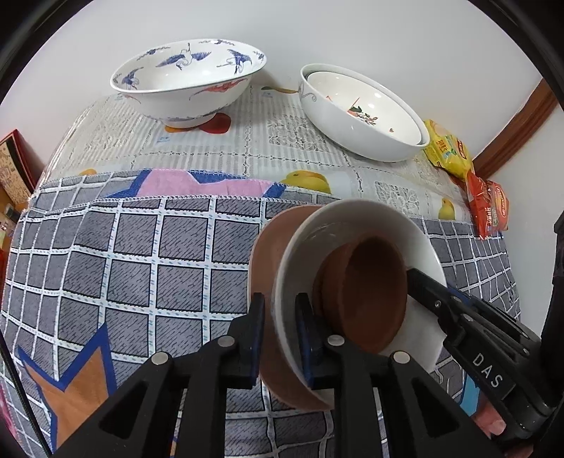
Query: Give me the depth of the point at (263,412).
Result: It's about 12.0 centimetres away.
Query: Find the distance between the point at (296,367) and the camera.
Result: 8.2 centimetres, roughly.
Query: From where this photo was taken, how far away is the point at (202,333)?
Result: About 14.2 centimetres.
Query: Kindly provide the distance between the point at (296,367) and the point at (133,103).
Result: Estimated: 25.0 centimetres.
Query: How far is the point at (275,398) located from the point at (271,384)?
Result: Somewhere around 4.7 centimetres.
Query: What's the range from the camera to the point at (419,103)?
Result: It's roughly 30.6 centimetres from the lens.
